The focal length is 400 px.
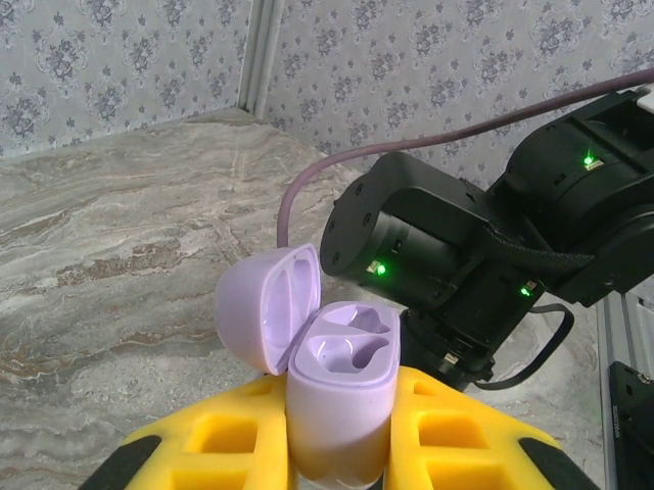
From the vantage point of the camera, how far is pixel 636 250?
0.173 meters

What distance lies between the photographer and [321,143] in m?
0.819

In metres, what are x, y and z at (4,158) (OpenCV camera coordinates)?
(-0.405, -0.108, 0.491)

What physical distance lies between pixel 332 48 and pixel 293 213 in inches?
14.34

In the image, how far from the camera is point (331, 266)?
0.205 metres

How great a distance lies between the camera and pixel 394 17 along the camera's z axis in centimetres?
65.6

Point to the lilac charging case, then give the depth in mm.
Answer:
(342, 357), 81 mm

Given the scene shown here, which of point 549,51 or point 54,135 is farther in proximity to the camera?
point 549,51

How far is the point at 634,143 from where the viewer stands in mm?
182

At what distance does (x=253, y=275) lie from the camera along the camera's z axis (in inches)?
2.84

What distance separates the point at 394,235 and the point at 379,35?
0.607 metres

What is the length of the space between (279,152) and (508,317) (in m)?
0.540

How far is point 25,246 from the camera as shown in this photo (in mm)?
380

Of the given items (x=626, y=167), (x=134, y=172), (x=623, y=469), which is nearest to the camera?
(x=626, y=167)

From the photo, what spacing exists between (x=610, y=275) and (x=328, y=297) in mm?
297

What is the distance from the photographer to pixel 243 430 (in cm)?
6.9

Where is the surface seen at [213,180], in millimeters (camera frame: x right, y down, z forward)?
(-166, -92, 561)
